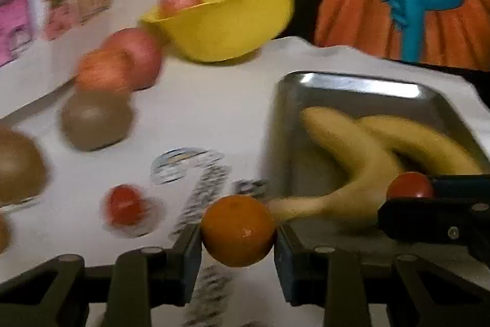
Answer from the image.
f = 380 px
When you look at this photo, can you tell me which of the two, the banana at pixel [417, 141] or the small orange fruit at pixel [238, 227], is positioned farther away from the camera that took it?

The banana is further.

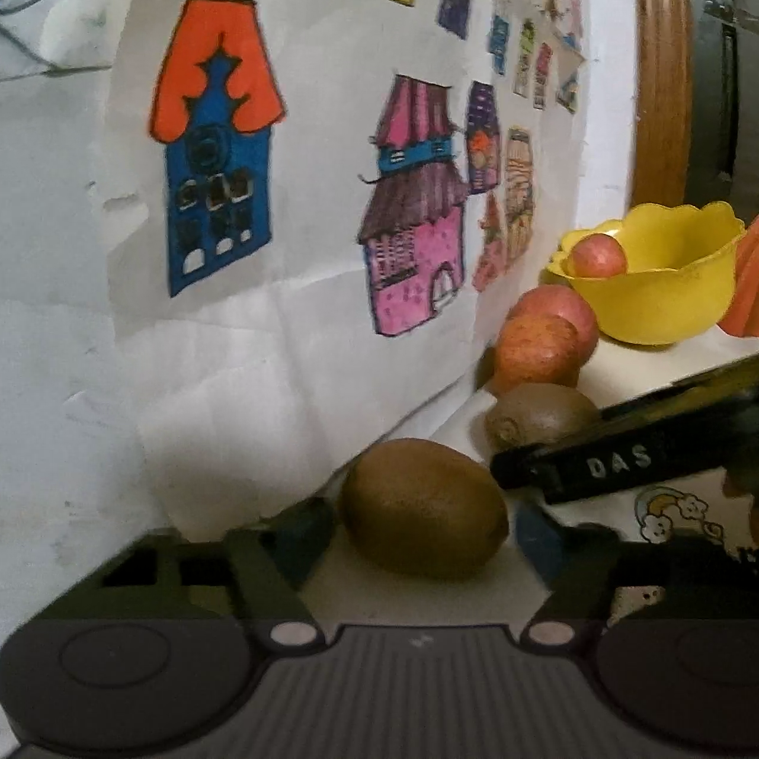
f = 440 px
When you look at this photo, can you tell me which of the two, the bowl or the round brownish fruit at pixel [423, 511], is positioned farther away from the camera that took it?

The bowl is further.

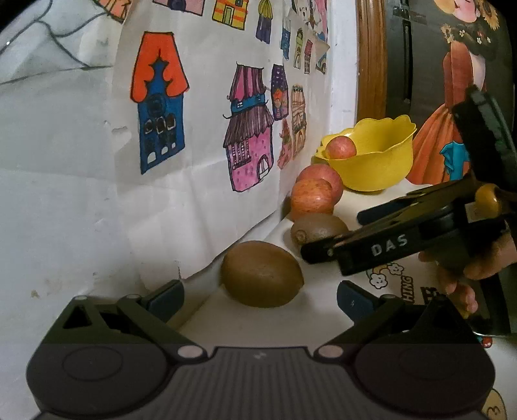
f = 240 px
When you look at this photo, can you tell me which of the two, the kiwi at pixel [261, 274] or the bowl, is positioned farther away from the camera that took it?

The bowl is further.

